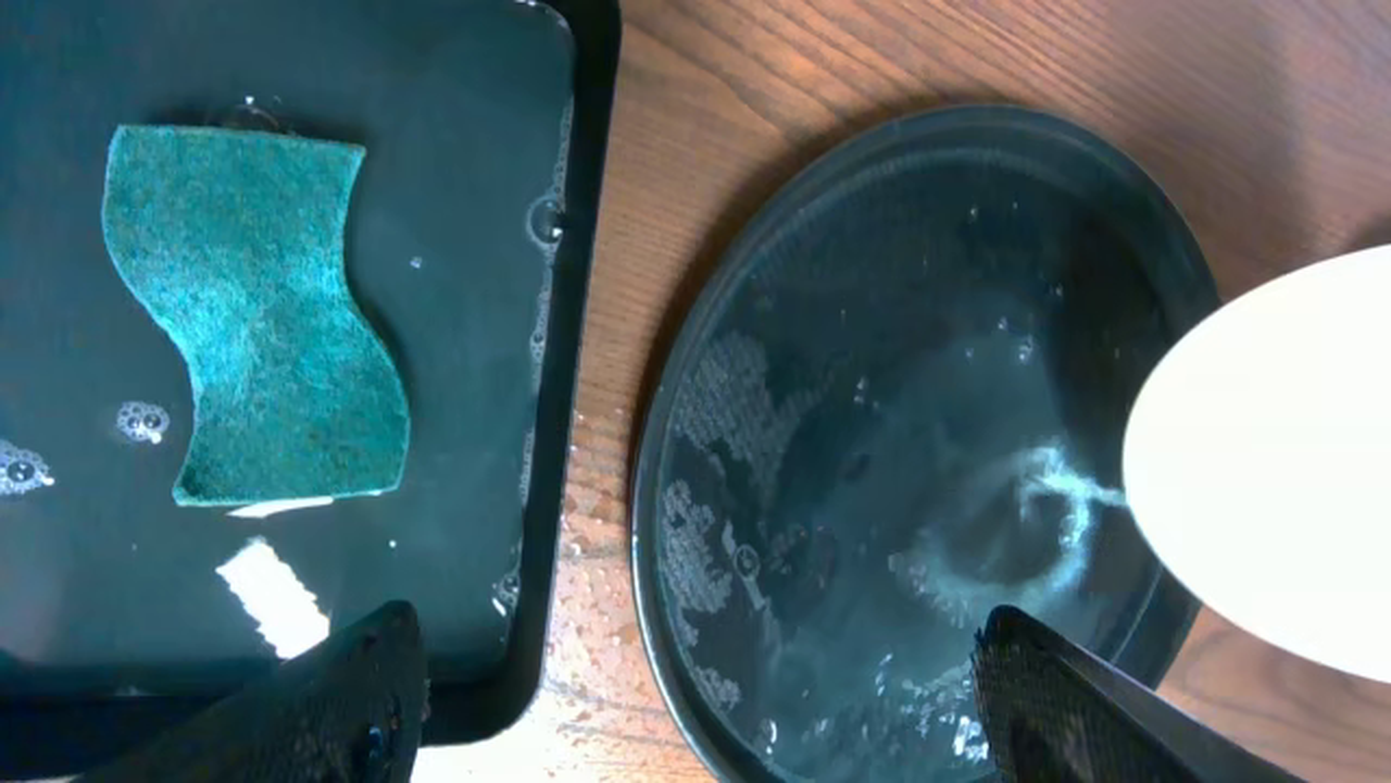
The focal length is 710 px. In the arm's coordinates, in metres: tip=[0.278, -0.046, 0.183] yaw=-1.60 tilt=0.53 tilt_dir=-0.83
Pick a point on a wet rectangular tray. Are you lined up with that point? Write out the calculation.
Wet rectangular tray: pixel (490, 131)
Spot straight below the gripper: (504, 435)
Offset right in the image ≈ -0.004 m
Offset up in the image ≈ 0.112 m
Image right, in the arm's axes = (cos(yaw), sin(yaw)) = (cos(-1.60), sin(-1.60)) = (-0.029, -1.000)
Image up, in the arm's axes = (-sin(yaw), cos(yaw)) = (1.000, -0.029)
Move = offset right × image right + offset up × image up = -0.004 × (-0.029, -1.000) + 0.112 × (1.000, -0.029) = (0.112, 0.001) m
New position = tip + move = (0.278, -0.046) + (0.112, 0.001) = (0.390, -0.045) m
Length of the move = √(0.112² + 0.001²) = 0.112 m
Lined up (within 0.02 m)? 0.112 ≥ 0.02, so no
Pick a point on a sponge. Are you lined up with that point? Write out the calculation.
Sponge: pixel (259, 316)
Spot straight below the gripper: (504, 435)
Offset right in the image ≈ -0.075 m
Offset up in the image ≈ 0.044 m
Image right, in the arm's axes = (cos(yaw), sin(yaw)) = (cos(-1.60), sin(-1.60)) = (-0.029, -1.000)
Image up, in the arm's axes = (-sin(yaw), cos(yaw)) = (1.000, -0.029)
Move = offset right × image right + offset up × image up = -0.075 × (-0.029, -1.000) + 0.044 × (1.000, -0.029) = (0.046, 0.074) m
New position = tip + move = (0.278, -0.046) + (0.046, 0.074) = (0.324, 0.028) m
Length of the move = √(0.046² + 0.074²) = 0.087 m
Lined up (within 0.02 m)? 0.087 ≥ 0.02, so no
